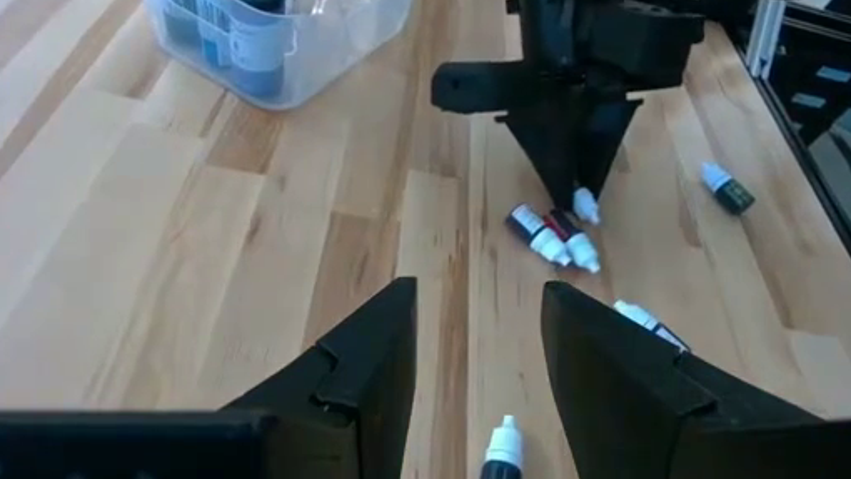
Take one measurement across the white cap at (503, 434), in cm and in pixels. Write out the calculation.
Real size ~ 2.2 cm
Opposite edges: (503, 416), (503, 461)
Size in the image = 461 - 416 = 45 px
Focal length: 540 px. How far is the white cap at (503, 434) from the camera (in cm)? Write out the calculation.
Depth = focal length * real size / size in the image = 540 * 2.2 / 45 = 26.4 cm
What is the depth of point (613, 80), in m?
0.340
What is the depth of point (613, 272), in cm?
36.3
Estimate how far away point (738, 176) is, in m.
0.470
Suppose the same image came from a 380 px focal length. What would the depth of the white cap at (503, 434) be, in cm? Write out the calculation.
Depth = focal length * real size / size in the image = 380 * 2.2 / 45 = 18.6 cm
